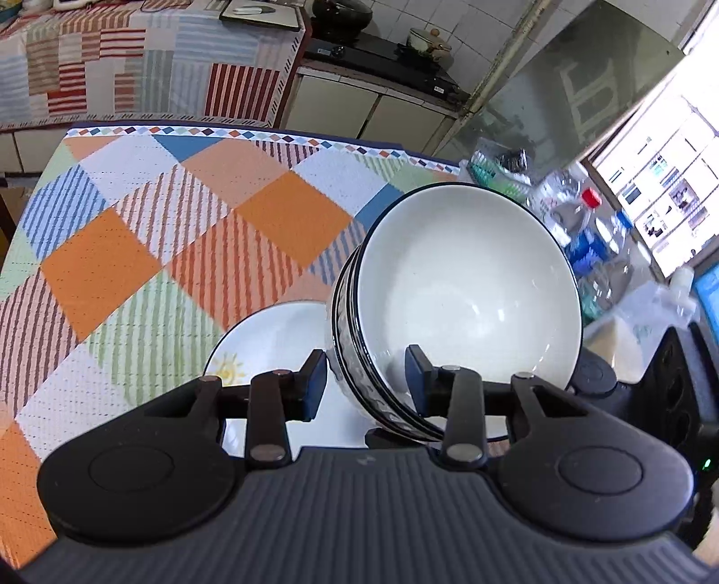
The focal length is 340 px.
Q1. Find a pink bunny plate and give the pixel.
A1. I can't tell, because I don't see any pink bunny plate.

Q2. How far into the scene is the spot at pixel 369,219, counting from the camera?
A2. 48.2 centimetres.

